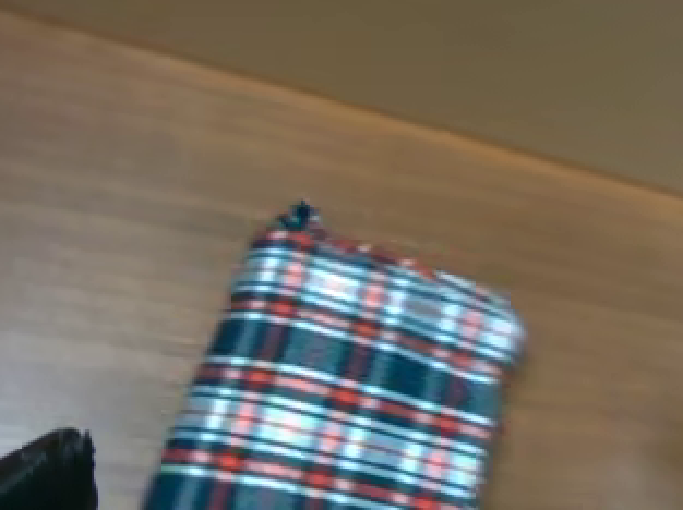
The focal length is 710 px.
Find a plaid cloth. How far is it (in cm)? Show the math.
Location: (343, 432)
Edge pixels: (187, 396), (487, 471)
Span in pixels = sqrt((487 - 187)^2 + (471 - 396)^2) = 309 px
True span: about 14.6 cm
Distance from the camera = focal length * true span / span in pixels = 710 * 14.6 / 309 = 33.5 cm
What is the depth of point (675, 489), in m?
0.414
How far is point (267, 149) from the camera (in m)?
0.439
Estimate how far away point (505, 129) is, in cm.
46.4
